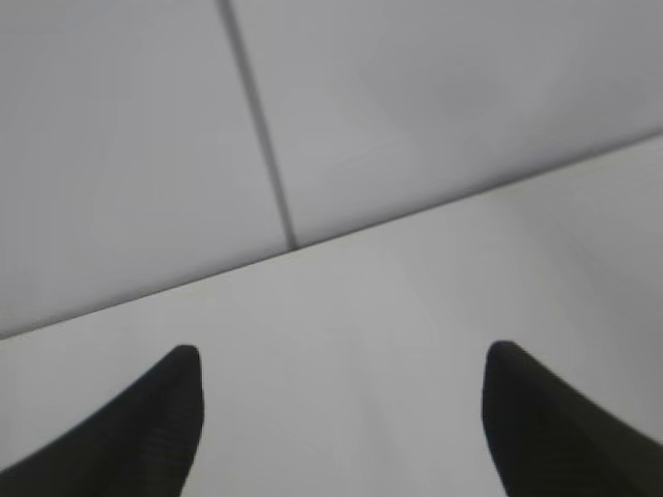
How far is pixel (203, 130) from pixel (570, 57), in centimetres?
about 24 centimetres
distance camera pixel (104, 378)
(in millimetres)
about 333 millimetres
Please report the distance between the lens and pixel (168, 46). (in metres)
about 0.24 metres
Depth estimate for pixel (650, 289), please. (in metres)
about 0.34 metres
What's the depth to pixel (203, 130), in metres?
about 0.28 metres
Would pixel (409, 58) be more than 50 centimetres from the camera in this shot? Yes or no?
no
